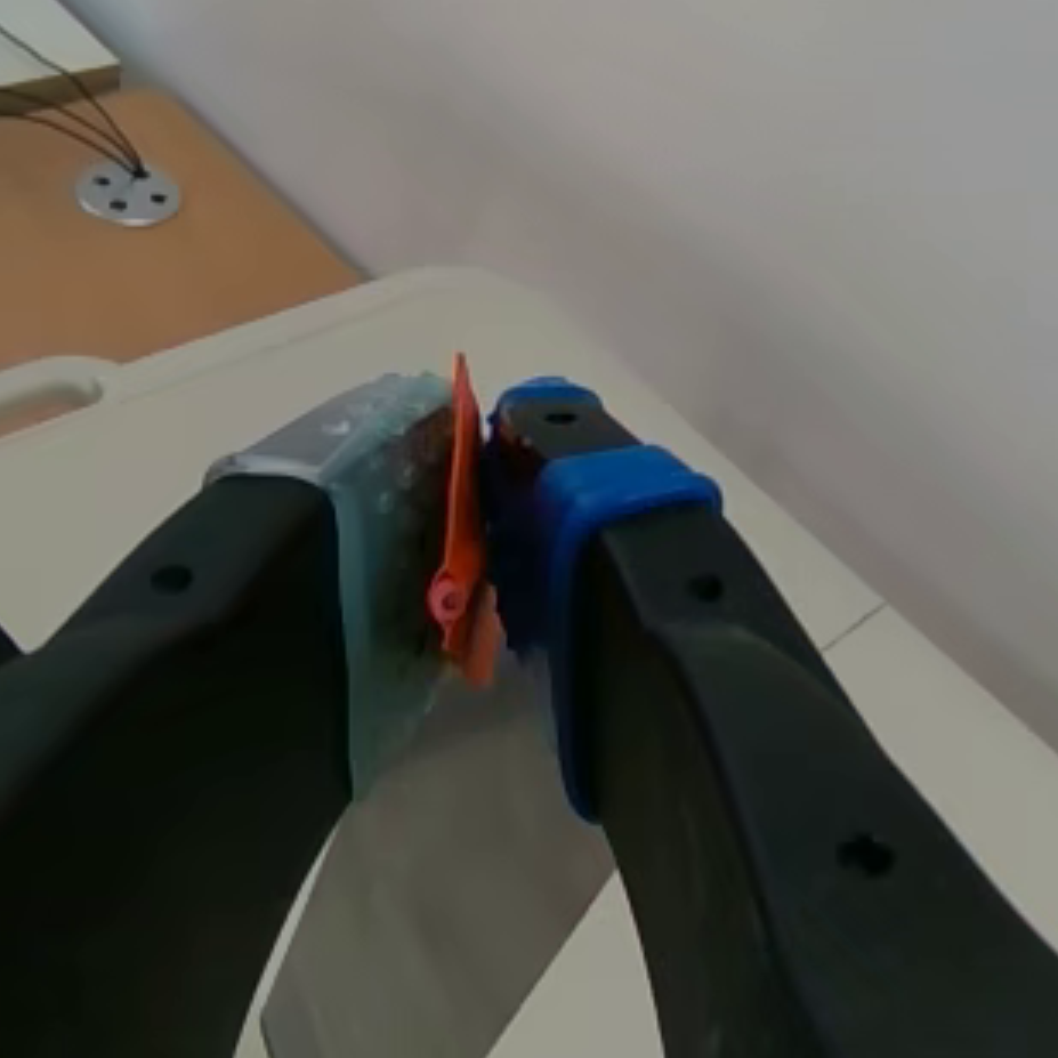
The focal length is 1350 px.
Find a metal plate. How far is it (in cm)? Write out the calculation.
Pixel: (128, 200)
Edges: (77, 193), (179, 193)
Size in pixels = 179 − 77 = 102 px
True size ≈ 7.1 cm
Depth = focal length × true size ÷ size in pixels = 1350 × 7.1 ÷ 102 = 94.0 cm
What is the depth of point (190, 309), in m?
0.908
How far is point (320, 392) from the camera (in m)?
0.577
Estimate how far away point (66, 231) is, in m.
0.929
